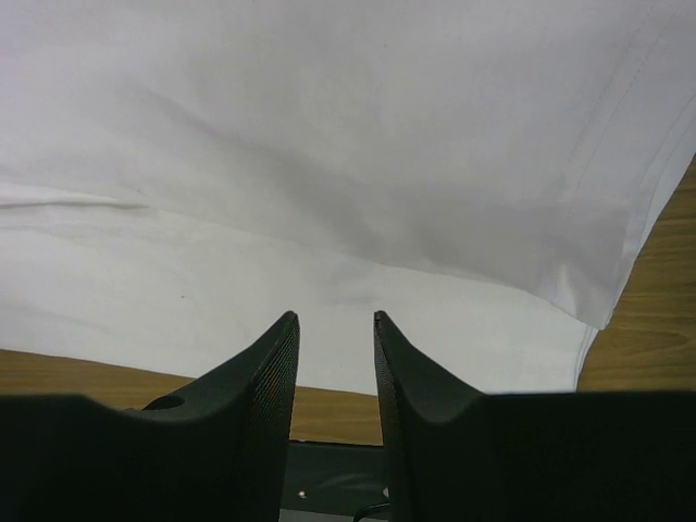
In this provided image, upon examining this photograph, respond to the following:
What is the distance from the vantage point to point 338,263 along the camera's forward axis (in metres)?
0.205

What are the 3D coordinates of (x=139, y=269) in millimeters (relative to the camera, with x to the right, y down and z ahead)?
(-115, 3, 231)

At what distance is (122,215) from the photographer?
0.208 meters

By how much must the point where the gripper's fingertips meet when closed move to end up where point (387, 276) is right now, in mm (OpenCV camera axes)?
(24, -13, 56)

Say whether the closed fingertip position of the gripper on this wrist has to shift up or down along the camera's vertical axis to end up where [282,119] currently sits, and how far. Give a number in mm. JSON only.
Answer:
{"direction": "up", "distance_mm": 75}

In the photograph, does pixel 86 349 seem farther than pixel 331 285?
Yes

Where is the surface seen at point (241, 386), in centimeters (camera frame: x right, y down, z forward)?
(-2.1, 2.4, 8.3)

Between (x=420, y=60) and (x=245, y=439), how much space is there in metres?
0.127

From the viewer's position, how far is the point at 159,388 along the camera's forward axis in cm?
31.3

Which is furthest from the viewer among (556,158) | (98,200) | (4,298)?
(4,298)

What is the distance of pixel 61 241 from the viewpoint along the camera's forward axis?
8.92 inches

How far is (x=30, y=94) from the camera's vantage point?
0.573 feet

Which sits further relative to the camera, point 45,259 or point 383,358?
point 45,259

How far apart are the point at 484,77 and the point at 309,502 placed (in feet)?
1.298

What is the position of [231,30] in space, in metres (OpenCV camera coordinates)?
(-0.042, -0.080, 0.146)

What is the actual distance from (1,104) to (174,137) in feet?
0.254

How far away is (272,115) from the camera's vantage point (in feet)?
0.536

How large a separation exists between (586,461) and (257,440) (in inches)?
2.64

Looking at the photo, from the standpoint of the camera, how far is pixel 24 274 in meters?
0.250

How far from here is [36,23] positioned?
0.156 meters

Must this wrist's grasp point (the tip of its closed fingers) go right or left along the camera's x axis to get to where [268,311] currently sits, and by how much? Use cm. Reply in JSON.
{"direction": "left", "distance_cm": 4.0}

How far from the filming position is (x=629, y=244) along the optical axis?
17.2 cm

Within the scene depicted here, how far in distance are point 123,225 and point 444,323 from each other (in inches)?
6.66

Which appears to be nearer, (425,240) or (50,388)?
(425,240)

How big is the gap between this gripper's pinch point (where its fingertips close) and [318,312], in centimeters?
8.1

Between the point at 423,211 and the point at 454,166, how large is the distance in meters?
0.023

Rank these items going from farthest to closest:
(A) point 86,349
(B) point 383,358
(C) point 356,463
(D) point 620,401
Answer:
1. (C) point 356,463
2. (A) point 86,349
3. (B) point 383,358
4. (D) point 620,401
